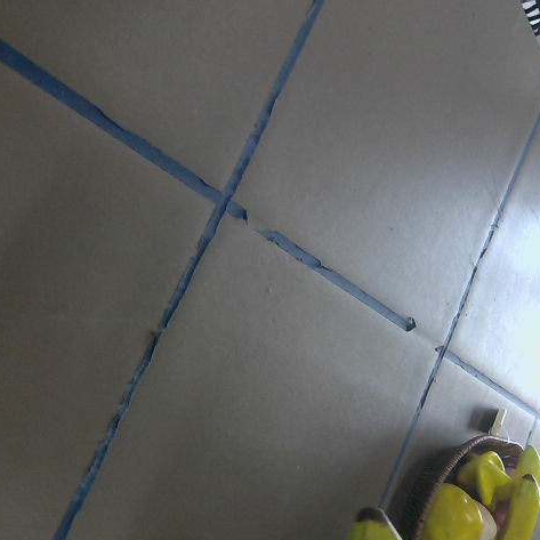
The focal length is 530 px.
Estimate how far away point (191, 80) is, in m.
0.356
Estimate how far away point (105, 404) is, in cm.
36.1
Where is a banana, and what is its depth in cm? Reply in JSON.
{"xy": [526, 497], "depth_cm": 68.2}
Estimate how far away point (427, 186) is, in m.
0.564
